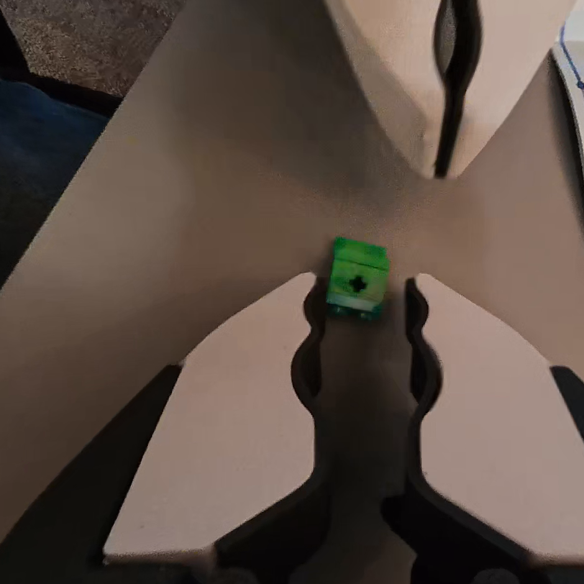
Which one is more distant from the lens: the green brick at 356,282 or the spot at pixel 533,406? The green brick at 356,282
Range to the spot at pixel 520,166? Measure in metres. 0.161 metres
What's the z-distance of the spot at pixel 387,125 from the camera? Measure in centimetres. 12.4 centimetres
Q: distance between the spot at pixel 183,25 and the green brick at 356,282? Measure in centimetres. 10.2 centimetres
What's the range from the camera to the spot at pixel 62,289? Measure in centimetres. 15.2 centimetres
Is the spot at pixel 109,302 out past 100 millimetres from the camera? Yes
